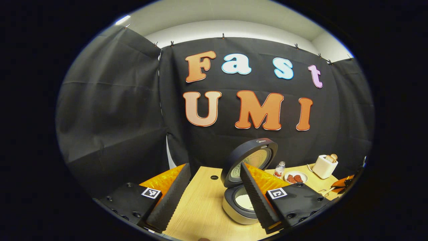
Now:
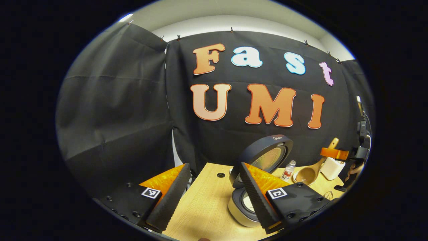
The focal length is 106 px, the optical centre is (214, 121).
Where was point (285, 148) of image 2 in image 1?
[270, 150]
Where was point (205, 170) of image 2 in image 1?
[199, 173]
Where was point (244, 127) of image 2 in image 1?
[234, 132]
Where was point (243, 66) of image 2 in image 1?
[232, 73]
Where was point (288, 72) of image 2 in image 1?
[276, 77]
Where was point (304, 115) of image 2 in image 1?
[292, 118]
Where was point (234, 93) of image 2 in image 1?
[224, 100]
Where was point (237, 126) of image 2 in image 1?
[228, 131]
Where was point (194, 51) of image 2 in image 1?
[186, 59]
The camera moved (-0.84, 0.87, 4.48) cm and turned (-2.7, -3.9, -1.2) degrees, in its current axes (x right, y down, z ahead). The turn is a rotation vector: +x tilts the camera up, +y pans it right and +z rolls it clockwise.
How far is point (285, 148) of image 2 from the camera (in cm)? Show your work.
Same point in image 1: (270, 150)
Lens distortion: too large to triangulate
Depth ≈ 28.7 cm
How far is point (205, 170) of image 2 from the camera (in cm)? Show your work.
Same point in image 1: (199, 173)
Lens distortion: too large to triangulate
Depth ≈ 69.8 cm
